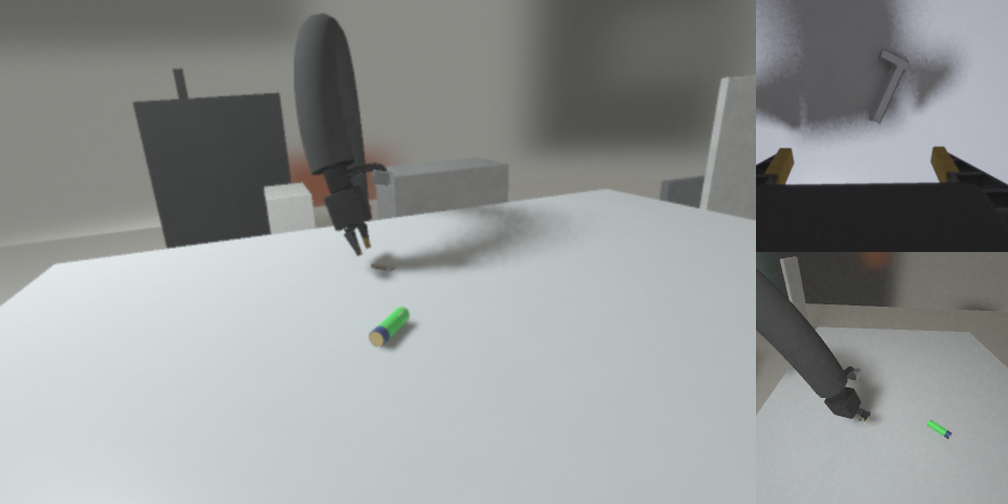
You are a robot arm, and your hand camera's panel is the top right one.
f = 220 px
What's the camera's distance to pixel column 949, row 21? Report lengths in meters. 0.141 meters
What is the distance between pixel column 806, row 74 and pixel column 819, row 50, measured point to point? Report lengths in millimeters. 16 millimeters
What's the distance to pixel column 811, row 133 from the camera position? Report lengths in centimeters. 13.2 centimeters
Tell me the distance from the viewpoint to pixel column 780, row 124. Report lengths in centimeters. 12.7 centimeters
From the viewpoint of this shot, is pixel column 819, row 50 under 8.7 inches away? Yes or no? yes
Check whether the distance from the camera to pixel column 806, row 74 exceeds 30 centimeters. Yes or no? no
